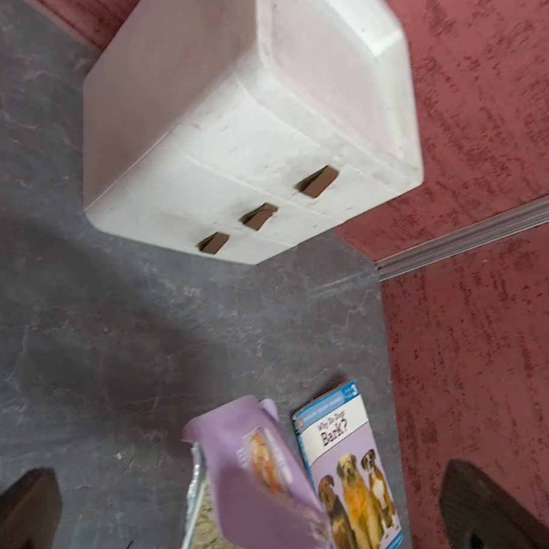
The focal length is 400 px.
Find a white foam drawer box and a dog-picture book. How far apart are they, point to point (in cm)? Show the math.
White foam drawer box: pixel (252, 130), depth ~ 30.7 cm
Dog-picture book: pixel (333, 427), depth ~ 58.6 cm
Offset in the image plane ~ 34.3 cm
Depth offset = 58.6 - 30.7 = 27.9 cm
Distance = sqrt(offset in the image plane**2 + depth offset**2) = sqrt(34.3**2 + 27.9**2) = 44.2 cm
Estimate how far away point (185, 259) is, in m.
0.499
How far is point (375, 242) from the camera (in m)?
0.886
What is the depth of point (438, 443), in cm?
74.5
